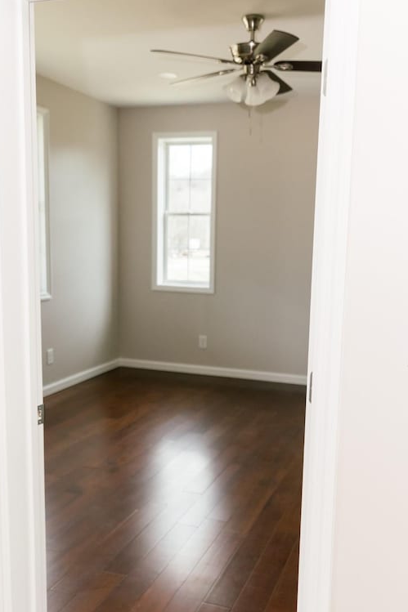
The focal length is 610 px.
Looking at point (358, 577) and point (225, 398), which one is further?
point (225, 398)

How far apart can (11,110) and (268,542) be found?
89.2 inches

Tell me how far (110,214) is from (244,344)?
1.94 meters

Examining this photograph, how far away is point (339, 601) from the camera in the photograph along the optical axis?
140 cm

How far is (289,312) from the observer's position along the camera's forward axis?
594 cm

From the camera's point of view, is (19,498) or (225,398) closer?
(19,498)

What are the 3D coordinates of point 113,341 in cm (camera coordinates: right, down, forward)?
(-98, 38, 659)

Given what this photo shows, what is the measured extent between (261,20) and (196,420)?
293 cm

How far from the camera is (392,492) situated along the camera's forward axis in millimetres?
1325

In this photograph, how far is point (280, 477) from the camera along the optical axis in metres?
3.74

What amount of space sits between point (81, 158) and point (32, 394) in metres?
4.39

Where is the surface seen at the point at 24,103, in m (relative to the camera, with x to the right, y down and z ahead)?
(-0.48, -0.55, 1.67)

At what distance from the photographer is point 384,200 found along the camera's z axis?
1.27 m

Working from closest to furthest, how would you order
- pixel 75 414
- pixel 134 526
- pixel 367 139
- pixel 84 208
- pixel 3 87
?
pixel 367 139
pixel 3 87
pixel 134 526
pixel 75 414
pixel 84 208

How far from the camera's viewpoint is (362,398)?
1.32 m

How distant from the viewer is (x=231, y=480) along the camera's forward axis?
3694 mm

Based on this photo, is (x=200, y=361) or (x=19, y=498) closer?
(x=19, y=498)

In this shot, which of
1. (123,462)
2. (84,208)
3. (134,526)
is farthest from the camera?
(84,208)

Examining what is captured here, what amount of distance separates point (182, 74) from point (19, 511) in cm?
392

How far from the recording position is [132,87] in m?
5.39

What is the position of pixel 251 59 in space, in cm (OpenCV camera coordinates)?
(27, -139, 346)

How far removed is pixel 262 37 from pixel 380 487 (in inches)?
133

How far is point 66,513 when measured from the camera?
322cm
